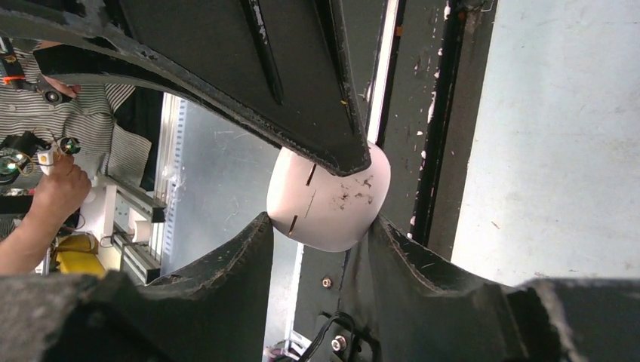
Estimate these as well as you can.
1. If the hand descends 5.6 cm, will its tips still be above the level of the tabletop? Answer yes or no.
yes
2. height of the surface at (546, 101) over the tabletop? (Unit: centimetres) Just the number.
0.0
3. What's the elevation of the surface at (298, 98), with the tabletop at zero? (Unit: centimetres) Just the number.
17.5
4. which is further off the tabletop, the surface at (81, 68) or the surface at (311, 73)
surface at (81, 68)
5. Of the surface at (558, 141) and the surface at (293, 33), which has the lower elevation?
surface at (558, 141)
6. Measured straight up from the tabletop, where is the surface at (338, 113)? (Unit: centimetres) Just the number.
16.3
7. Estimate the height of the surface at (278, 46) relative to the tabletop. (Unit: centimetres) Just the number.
18.3
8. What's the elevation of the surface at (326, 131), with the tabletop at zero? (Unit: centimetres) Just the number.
16.5
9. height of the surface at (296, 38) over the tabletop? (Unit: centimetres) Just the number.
17.9
